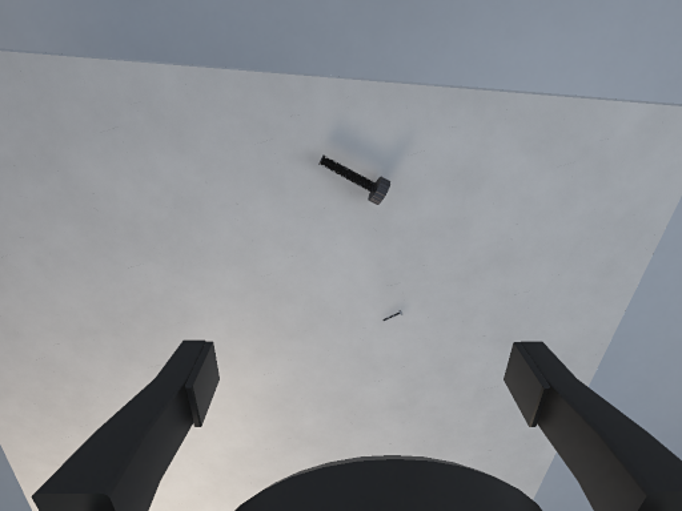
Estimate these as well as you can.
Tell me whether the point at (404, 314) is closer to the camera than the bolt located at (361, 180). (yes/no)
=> no
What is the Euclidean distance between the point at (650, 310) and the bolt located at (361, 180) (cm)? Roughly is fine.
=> The vector from the point at (650, 310) to the bolt located at (361, 180) has a length of 144 centimetres.
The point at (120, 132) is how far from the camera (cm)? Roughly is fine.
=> The point at (120, 132) lies at roughly 39 centimetres from the camera.
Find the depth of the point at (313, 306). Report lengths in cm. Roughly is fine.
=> The depth of the point at (313, 306) is 48 centimetres.
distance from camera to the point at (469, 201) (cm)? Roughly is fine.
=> In this image, the depth of the point at (469, 201) is roughly 42 centimetres.
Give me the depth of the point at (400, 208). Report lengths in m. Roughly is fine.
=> The distance from the camera to the point at (400, 208) is 0.42 metres.
